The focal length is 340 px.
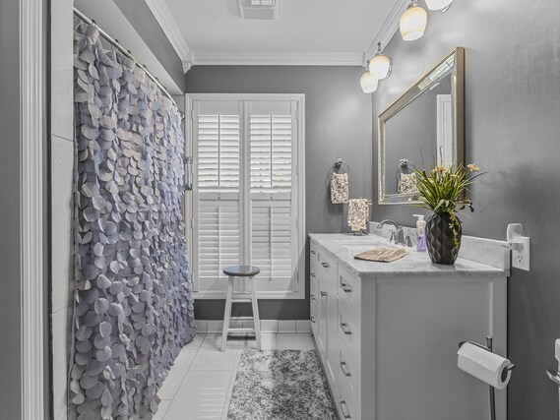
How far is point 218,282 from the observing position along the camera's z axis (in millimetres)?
3063

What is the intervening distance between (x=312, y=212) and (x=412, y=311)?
6.04ft

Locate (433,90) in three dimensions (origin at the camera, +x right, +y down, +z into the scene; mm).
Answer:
(860, -668, 1896)

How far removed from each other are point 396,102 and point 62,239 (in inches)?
87.9

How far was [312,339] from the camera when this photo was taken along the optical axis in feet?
9.57

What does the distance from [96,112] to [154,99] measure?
0.73 meters

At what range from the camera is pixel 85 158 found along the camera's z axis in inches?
51.9

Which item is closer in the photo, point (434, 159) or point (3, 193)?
point (3, 193)

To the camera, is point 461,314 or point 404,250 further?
point 404,250

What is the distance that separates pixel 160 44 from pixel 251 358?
7.89 ft

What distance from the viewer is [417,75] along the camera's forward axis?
6.98ft

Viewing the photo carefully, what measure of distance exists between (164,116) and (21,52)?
1.32 meters

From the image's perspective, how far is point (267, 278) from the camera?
3.07 m

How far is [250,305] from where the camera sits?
10.1 feet

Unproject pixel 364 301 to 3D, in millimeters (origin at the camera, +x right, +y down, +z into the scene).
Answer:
(323, 350, 1289)

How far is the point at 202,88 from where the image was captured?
308cm

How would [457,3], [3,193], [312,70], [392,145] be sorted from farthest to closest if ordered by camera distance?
[312,70] → [392,145] → [457,3] → [3,193]

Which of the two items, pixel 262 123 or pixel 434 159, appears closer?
pixel 434 159

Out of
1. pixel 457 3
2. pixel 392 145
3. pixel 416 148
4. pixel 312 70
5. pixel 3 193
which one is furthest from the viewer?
pixel 312 70

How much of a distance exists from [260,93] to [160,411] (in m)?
2.54

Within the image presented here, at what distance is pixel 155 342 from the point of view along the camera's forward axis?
1.99 meters

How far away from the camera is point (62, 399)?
113 cm

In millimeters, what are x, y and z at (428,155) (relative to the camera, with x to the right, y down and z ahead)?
(871, -318, 1985)
